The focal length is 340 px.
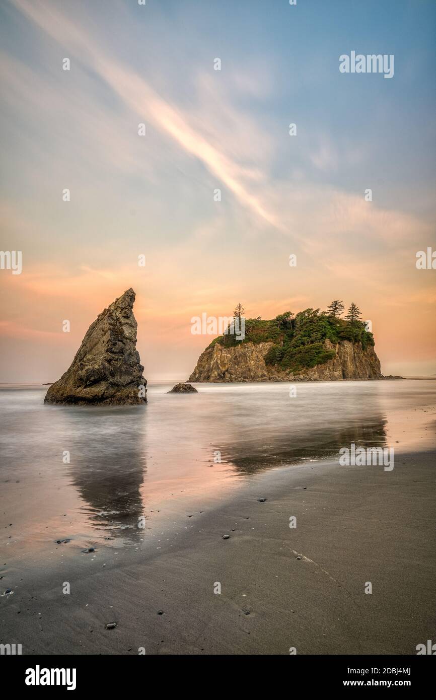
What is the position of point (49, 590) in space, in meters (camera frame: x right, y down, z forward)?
(-1.62, 2.31, 3.25)

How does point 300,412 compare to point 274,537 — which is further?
point 300,412

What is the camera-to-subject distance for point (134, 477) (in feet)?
25.7

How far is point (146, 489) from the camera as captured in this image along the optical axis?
677 cm

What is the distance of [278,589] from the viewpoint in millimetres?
3061

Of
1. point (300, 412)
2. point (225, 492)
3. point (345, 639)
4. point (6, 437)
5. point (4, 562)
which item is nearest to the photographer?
point (345, 639)

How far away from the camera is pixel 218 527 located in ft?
15.3

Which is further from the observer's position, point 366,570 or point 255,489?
point 255,489

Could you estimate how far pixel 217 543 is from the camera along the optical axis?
13.7 ft

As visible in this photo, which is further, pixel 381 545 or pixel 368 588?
pixel 381 545

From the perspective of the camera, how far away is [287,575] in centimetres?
329

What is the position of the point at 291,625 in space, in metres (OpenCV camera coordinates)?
(0.56, 2.11, 2.60)

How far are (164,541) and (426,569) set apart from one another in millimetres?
2901

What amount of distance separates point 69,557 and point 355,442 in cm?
983

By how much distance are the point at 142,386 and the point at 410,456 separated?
1091 inches

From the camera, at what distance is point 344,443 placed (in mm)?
11336

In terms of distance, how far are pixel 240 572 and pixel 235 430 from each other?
12.4m

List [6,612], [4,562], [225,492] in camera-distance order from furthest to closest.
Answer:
[225,492], [4,562], [6,612]

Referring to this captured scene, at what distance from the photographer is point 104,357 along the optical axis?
95.9ft

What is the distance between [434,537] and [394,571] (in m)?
1.10

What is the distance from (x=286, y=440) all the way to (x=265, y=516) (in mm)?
7901

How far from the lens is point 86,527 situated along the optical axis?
4883mm

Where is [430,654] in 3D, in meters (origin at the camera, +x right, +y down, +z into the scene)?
(1.52, 2.17, 2.42)
